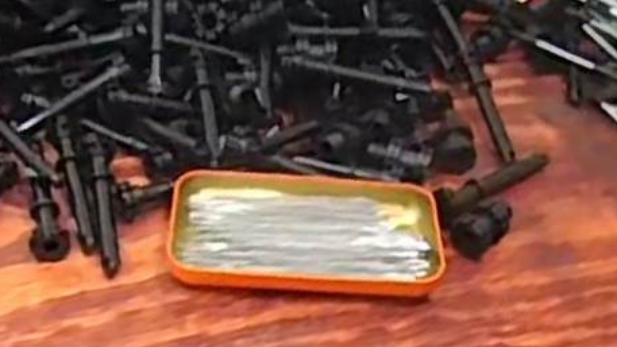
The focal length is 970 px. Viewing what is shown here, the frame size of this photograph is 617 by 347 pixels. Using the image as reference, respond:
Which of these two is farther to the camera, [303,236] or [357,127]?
[357,127]

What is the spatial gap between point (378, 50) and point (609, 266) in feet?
0.648

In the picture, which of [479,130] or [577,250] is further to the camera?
[479,130]

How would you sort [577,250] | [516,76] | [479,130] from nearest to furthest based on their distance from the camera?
1. [577,250]
2. [479,130]
3. [516,76]

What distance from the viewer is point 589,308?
0.522 metres

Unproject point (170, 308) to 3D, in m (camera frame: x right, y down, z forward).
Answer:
(-0.071, 0.069, 0.492)

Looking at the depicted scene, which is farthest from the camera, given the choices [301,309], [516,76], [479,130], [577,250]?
[516,76]

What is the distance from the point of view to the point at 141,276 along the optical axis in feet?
1.668

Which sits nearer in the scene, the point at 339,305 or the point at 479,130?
the point at 339,305

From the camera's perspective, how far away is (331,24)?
623 millimetres

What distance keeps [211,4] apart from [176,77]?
54 mm

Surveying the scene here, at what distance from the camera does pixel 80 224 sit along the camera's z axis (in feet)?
1.699

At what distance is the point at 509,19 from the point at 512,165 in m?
0.143

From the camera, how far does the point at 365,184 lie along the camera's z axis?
0.554 m

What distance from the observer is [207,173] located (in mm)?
542

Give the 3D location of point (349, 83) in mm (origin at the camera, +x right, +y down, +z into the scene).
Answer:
(25, -56, 606)

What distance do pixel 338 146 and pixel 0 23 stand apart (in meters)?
0.215

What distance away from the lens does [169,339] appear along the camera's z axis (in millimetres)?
474

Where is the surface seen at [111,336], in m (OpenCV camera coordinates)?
(-0.098, 0.081, 0.474)

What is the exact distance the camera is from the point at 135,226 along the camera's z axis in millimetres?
526

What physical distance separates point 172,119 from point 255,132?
0.166 ft

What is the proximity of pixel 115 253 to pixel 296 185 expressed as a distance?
0.111 metres

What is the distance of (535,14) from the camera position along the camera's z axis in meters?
0.699
